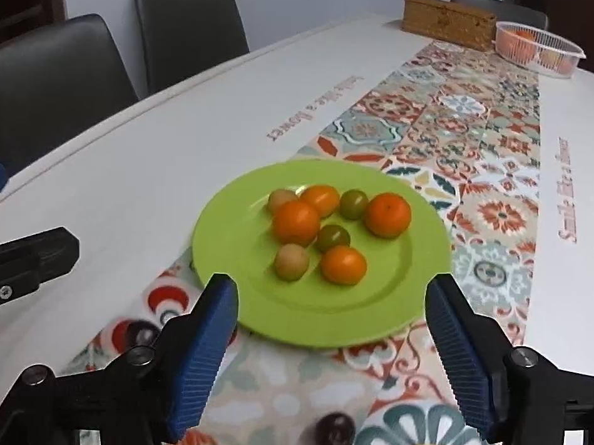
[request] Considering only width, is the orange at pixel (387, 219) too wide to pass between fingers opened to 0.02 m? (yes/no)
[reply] Yes
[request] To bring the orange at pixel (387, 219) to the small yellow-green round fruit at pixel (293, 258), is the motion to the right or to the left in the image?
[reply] Left
